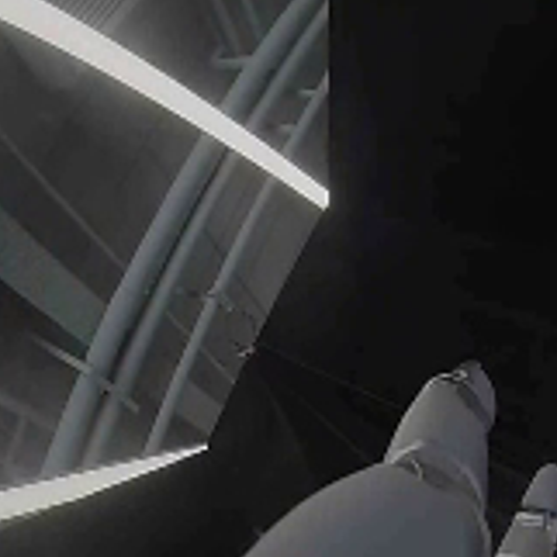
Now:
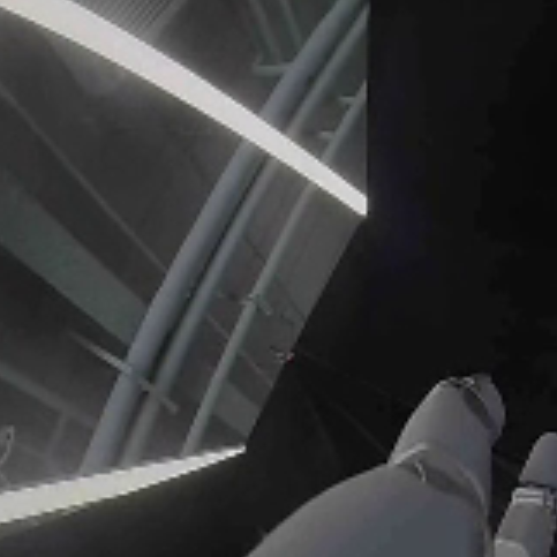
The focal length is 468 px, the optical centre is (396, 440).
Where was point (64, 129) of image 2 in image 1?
[21, 125]
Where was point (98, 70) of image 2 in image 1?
[56, 65]
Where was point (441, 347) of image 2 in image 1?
[406, 338]
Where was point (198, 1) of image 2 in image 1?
out of view
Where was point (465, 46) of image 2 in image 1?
[425, 38]
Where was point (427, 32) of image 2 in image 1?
[387, 24]
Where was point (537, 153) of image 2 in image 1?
[497, 144]
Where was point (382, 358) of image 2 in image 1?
[343, 349]
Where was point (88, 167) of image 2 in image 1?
[45, 164]
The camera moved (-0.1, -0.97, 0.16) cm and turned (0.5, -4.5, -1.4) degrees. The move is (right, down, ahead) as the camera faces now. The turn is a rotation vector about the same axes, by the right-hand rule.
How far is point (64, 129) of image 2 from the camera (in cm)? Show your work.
Same point in image 1: (21, 125)
Lens distortion: too large to triangulate
Estimated depth ≈ 174.0 cm
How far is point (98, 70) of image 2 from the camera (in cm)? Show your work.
Same point in image 1: (56, 65)
Lens distortion: too large to triangulate
Estimated depth ≈ 176.0 cm
